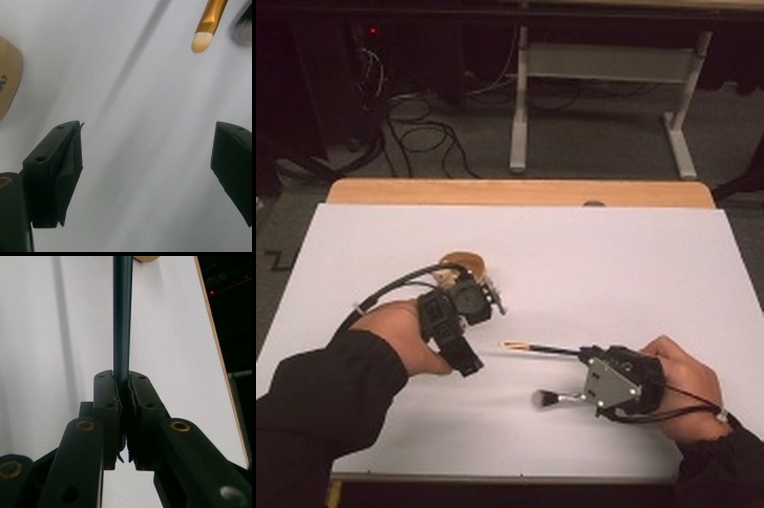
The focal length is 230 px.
Point (x=45, y=430) has a depth from the camera of 13.1 cm.
By my estimate, point (x=19, y=377) is 12.5 cm from the camera.
From the lens, point (x=66, y=324) is about 16.0 cm away.
The scene depth at point (x=242, y=323) is 161.9 cm.
A straight line from point (x=70, y=308) to point (x=45, y=430) would be 9.2 cm long.
In this image, the depth of point (x=111, y=346) is roughly 19.6 cm.
Along the camera's viewing axis, point (x=70, y=308) is 16.7 cm out.
Point (x=1, y=320) has a depth from the camera of 12.2 cm.
